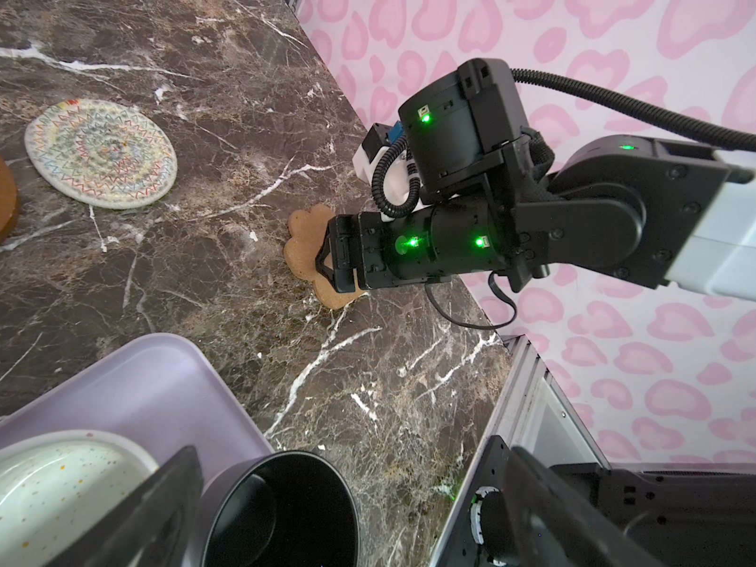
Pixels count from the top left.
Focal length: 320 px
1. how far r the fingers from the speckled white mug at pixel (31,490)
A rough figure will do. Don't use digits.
Two hundred twenty-three millimetres.
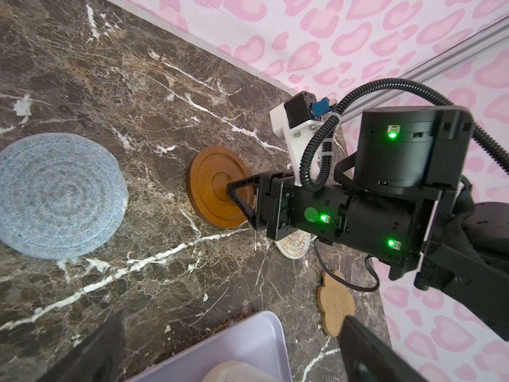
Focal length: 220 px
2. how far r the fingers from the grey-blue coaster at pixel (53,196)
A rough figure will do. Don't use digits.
One hundred ninety-one millimetres.
